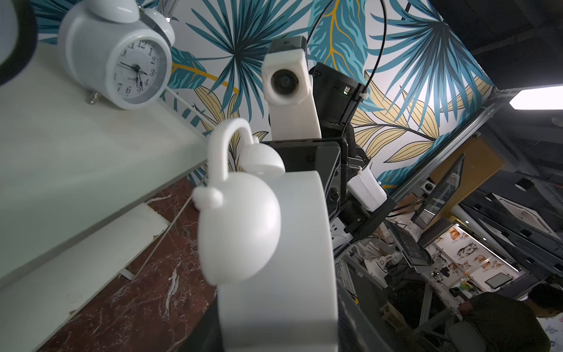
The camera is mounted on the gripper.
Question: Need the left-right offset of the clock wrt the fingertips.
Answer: It comes to 141 mm left.

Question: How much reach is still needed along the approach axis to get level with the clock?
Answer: 137 mm.

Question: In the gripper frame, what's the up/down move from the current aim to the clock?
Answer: 109 mm up in the tool frame.

